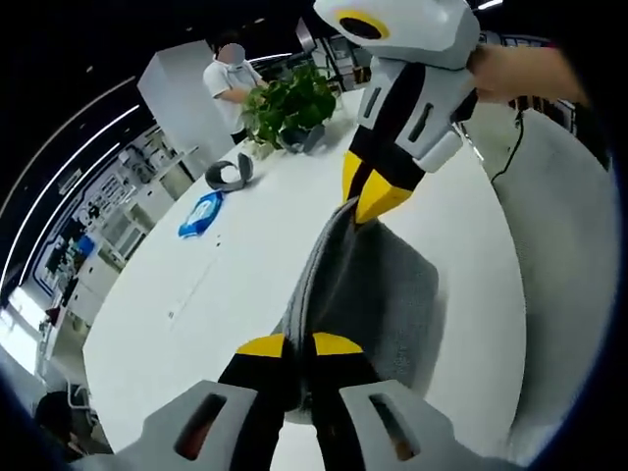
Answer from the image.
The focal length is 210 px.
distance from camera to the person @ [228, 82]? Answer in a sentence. The camera is separated from the person @ [228, 82] by 41.9 inches.
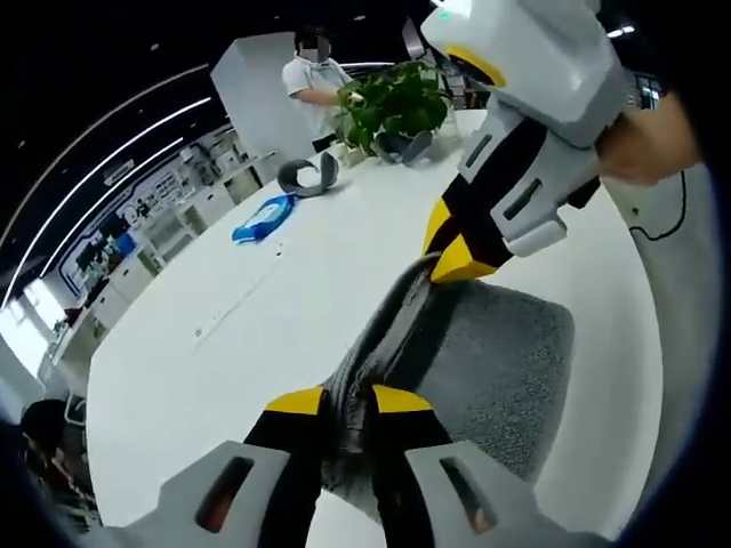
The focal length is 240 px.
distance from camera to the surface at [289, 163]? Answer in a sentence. The camera is separated from the surface at [289, 163] by 24.2 inches.
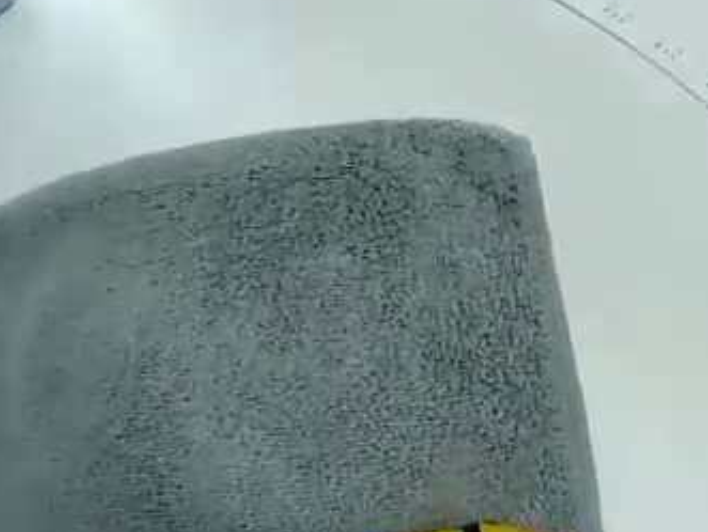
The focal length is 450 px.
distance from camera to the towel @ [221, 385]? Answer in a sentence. The camera is separated from the towel @ [221, 385] by 4.7 inches.
